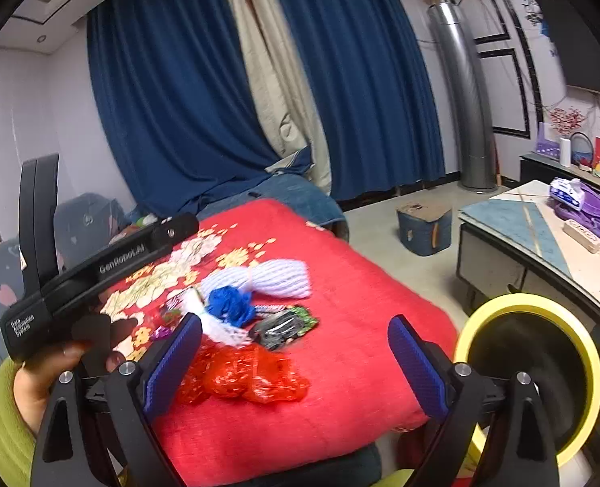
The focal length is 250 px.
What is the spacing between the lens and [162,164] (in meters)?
1.487

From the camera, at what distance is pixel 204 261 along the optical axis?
500 mm

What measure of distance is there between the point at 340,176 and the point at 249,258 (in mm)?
1611

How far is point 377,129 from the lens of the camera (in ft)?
5.776

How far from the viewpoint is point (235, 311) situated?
27.9 cm

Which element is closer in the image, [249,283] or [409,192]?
[249,283]

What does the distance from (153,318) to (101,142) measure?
1.914m

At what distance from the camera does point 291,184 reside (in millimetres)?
1310

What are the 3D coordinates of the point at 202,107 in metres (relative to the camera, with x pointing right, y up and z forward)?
(-0.699, 0.986, 1.486)

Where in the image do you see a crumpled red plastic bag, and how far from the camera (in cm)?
(243, 379), 17.9 cm

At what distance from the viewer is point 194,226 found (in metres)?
0.177

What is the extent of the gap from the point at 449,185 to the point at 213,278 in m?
2.434

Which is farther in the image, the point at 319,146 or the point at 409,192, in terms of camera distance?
the point at 409,192

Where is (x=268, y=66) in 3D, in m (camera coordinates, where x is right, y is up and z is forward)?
(-0.212, 1.257, 1.403)

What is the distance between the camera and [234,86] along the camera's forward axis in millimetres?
1460

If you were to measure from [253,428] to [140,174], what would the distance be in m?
1.785

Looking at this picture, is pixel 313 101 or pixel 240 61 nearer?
pixel 240 61

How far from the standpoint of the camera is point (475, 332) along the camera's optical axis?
0.238m
